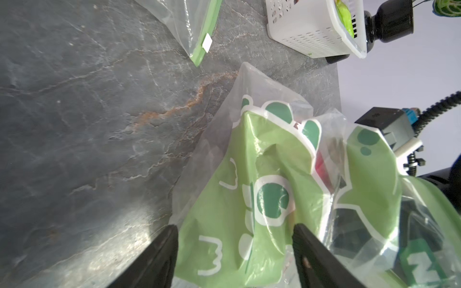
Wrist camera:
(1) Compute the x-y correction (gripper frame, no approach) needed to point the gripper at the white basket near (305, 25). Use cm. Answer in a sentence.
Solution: Move 10.5 centimeters right and 12.3 centimeters up.
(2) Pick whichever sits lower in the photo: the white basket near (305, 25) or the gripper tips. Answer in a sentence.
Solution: In the photo, the gripper tips appear lower than the white basket near (305, 25).
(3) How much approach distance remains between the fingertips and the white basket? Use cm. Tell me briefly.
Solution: Roughly 21.7 centimeters ahead of the tips.
